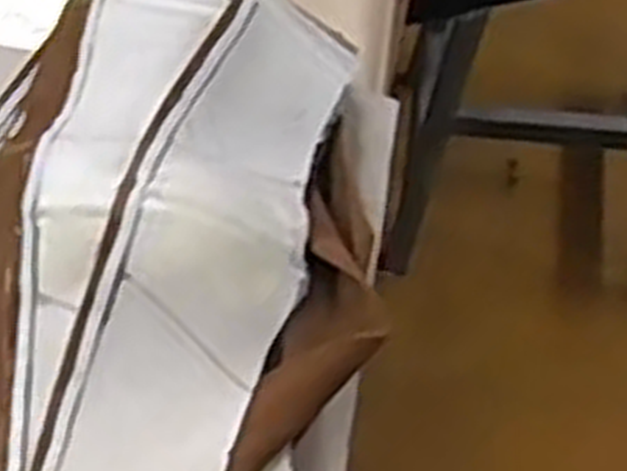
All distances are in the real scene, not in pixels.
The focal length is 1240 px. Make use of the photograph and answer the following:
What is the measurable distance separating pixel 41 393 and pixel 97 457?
0.040 meters

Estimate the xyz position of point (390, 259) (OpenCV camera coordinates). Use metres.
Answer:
(0.090, 0.029, 1.486)

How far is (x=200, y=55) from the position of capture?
0.625m

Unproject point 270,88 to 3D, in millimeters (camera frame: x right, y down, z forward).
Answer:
(-22, -76, 645)

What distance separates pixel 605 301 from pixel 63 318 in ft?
3.406

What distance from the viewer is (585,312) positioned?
146.5 cm

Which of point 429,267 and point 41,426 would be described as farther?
point 429,267

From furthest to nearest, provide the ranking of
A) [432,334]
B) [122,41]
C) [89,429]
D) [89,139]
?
[432,334], [122,41], [89,139], [89,429]

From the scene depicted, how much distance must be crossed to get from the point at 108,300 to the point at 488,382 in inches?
38.81

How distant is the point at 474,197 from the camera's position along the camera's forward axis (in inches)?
61.26

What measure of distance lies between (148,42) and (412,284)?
891mm

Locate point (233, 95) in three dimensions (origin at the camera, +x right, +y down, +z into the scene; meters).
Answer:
(-0.041, -0.070, 0.631)

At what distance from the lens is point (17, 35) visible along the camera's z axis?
2.364 ft

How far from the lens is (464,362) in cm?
147.9

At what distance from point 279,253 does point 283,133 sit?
9.9 centimetres

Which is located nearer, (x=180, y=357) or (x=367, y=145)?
(x=180, y=357)

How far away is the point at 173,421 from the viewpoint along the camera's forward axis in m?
0.533

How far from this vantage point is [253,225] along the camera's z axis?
1.827ft

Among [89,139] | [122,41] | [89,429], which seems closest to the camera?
[89,429]

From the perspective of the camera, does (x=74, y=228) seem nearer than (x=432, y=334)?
Yes

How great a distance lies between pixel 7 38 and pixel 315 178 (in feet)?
0.718

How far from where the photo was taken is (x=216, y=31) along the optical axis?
2.088 feet

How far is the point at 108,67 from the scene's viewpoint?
62.4cm
